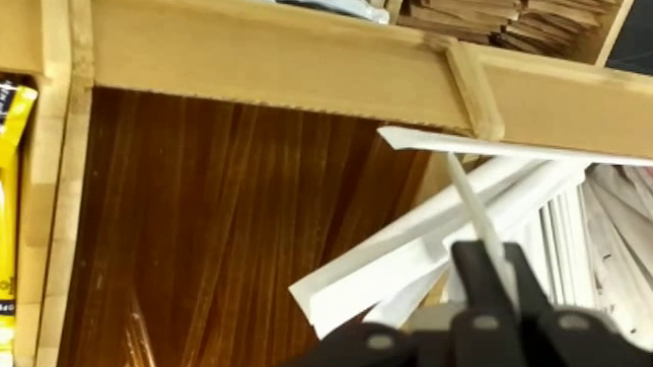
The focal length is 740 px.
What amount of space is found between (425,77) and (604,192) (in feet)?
0.405

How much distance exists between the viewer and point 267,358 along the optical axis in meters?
0.330

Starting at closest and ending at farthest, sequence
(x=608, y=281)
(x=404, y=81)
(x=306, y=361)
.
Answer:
1. (x=306, y=361)
2. (x=404, y=81)
3. (x=608, y=281)

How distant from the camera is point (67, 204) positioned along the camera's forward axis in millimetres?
249

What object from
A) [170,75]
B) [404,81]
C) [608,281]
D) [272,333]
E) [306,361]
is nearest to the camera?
[306,361]

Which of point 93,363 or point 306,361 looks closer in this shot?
point 306,361

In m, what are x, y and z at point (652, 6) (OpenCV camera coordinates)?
(0.859, -0.466, 1.963)

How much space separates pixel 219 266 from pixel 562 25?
0.884 feet

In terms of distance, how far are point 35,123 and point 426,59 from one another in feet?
0.524

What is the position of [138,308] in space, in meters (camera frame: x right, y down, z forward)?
(-0.079, 0.053, 0.312)

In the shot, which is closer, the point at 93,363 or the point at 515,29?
the point at 93,363

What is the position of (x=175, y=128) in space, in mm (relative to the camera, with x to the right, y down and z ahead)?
(-56, -20, 279)

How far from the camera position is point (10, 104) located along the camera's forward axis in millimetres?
232

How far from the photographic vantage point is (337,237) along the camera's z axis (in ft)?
1.088

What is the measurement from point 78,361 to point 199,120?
113mm

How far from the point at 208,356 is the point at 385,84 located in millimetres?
141

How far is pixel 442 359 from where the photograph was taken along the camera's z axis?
0.398ft

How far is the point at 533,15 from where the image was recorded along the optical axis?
441 mm

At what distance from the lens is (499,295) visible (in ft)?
0.458

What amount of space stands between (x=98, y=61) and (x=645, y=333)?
0.264 metres

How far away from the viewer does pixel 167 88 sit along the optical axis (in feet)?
0.805

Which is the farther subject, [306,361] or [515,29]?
[515,29]

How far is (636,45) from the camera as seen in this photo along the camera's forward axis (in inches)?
82.03
